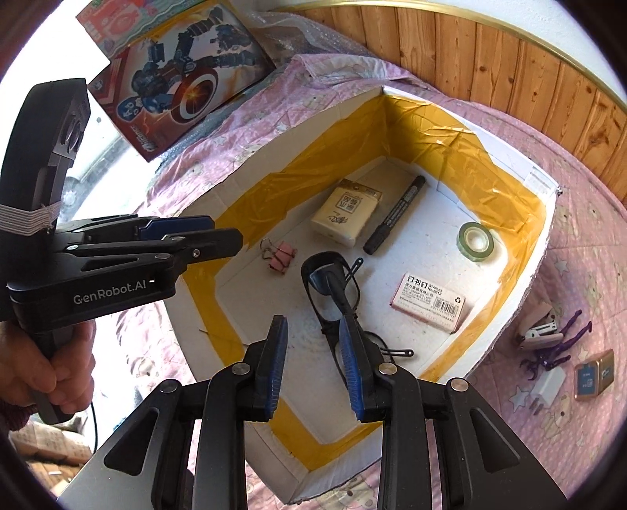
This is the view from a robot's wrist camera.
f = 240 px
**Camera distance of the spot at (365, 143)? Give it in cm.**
Approximately 28.1 centimetres

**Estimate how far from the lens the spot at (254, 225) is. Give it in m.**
Approximately 0.264 metres

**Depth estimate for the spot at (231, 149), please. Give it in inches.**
Approximately 16.8 inches

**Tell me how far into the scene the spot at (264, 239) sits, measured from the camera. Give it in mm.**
Approximately 283 millimetres

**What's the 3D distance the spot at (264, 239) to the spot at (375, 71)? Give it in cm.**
Approximately 51.7 centimetres

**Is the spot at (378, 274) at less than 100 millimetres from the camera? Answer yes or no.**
No

